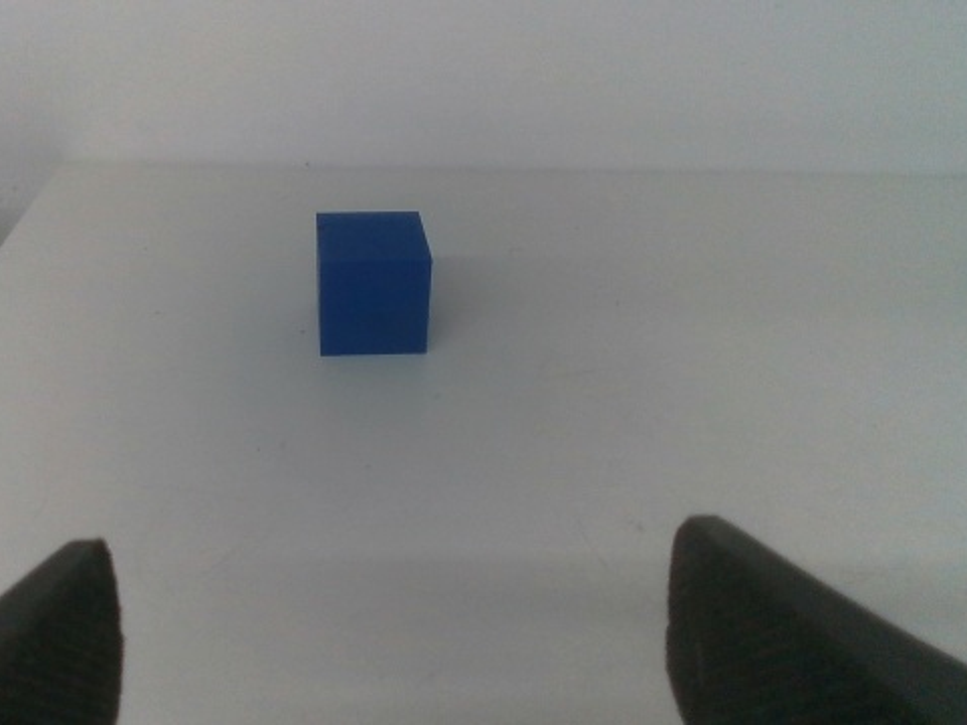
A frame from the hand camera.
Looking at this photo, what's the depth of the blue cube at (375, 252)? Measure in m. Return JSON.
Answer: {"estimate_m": 0.409}
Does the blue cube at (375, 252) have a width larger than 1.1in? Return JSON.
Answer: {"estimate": true}
